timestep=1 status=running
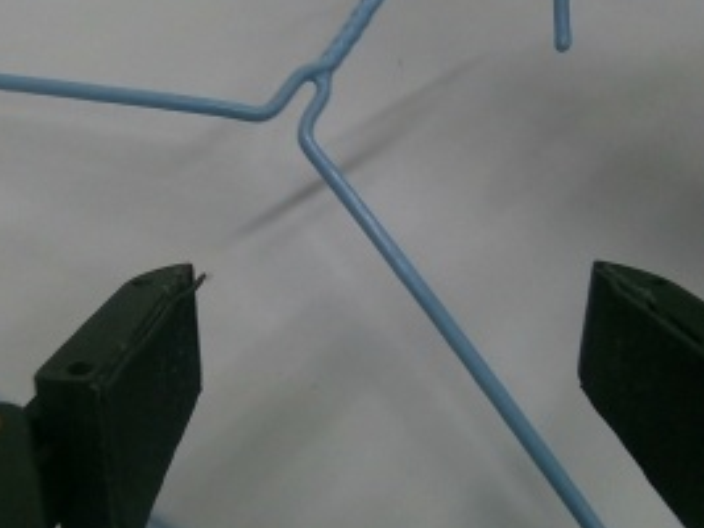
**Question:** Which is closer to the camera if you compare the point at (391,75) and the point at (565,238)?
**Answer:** point at (565,238)

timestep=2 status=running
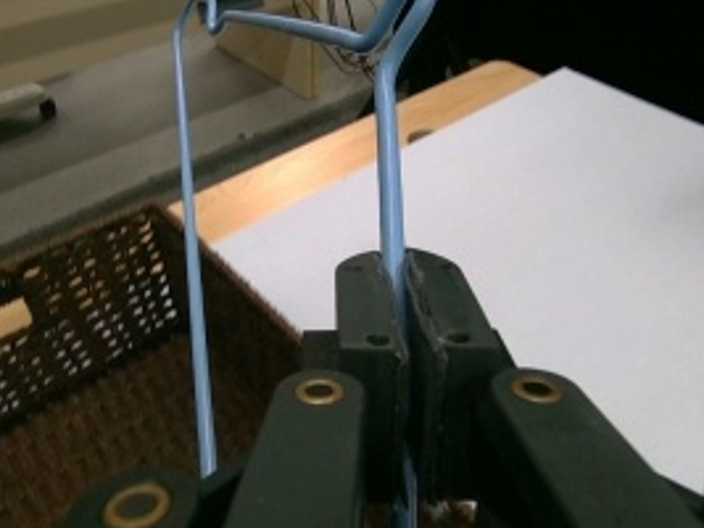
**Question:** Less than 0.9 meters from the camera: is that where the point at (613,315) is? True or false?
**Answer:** true

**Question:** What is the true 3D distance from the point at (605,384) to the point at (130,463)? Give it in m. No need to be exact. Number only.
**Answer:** 0.33

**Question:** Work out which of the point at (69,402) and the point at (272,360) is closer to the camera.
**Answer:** point at (272,360)

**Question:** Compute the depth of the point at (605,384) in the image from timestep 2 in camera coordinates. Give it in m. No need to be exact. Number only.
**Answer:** 0.41

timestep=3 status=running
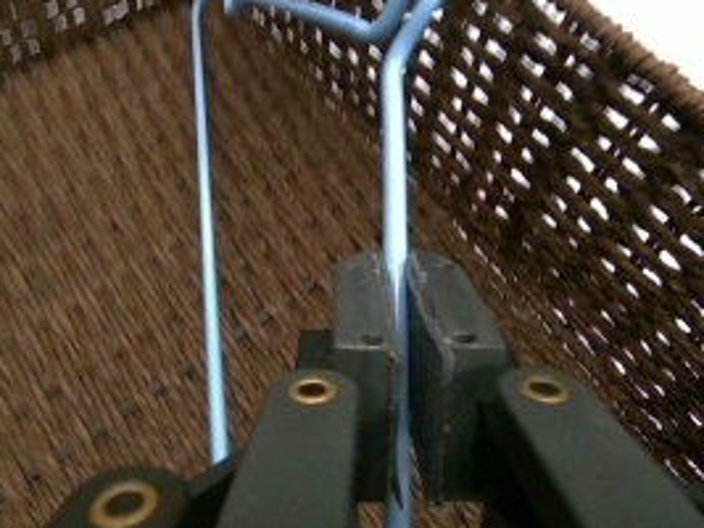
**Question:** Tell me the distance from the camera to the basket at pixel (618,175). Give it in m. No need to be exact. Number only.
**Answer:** 0.18

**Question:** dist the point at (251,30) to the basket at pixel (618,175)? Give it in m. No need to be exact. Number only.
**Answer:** 0.20

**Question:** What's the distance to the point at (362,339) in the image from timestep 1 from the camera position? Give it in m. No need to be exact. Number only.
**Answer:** 0.16

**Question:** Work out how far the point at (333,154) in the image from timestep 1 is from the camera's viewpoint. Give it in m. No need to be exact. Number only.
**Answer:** 0.19

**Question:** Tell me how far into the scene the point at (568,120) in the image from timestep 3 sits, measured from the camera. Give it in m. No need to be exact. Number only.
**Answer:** 0.19

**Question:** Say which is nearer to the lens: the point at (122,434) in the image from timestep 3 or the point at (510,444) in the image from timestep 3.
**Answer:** point at (510,444) in the image from timestep 3

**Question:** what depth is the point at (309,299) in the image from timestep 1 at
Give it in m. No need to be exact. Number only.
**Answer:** 0.16

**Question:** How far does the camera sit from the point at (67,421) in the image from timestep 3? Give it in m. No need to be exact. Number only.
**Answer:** 0.20

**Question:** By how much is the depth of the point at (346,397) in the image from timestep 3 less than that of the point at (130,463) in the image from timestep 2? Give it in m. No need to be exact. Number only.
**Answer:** 0.28

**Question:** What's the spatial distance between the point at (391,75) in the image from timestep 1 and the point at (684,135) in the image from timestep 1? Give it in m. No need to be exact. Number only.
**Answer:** 0.12

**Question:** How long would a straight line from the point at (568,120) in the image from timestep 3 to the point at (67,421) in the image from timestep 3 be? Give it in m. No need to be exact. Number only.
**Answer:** 0.20

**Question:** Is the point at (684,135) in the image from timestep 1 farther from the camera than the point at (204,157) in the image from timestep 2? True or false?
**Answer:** false

